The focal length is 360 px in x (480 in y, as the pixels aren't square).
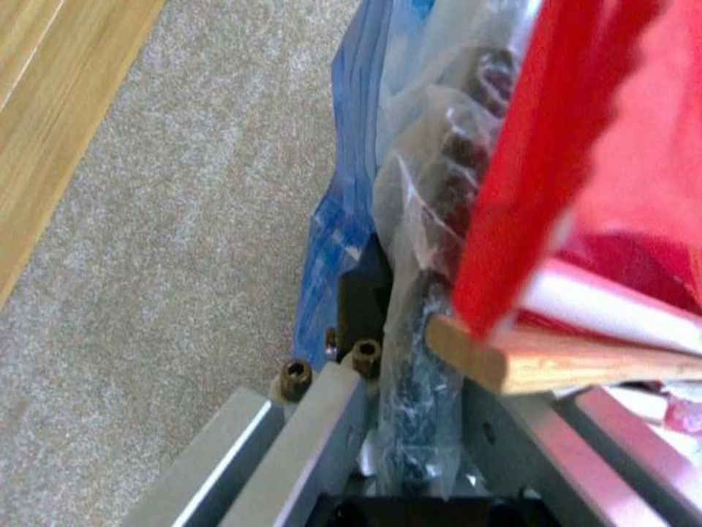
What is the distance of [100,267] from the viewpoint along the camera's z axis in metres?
0.351

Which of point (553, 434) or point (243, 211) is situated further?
point (243, 211)

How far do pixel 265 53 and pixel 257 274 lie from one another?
0.605ft

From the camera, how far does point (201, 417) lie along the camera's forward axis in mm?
350

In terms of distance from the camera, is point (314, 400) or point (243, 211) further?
point (243, 211)

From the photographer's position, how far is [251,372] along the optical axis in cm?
35.9

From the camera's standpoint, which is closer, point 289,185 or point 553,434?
point 553,434

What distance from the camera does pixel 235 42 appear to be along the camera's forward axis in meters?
0.388

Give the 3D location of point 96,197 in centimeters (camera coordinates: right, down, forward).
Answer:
(-25.5, -5.2, 35.6)

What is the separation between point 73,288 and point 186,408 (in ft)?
0.464

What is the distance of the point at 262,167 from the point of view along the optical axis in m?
0.379

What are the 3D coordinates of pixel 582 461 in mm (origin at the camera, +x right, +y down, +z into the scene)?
(43, 27, 65)

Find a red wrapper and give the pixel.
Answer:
(585, 146)

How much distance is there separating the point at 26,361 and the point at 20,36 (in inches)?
8.56

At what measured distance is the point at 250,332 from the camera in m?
0.363

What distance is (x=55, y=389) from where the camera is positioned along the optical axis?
33.7 cm

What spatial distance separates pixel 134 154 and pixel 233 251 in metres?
0.127

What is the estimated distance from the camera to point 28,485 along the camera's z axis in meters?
0.327
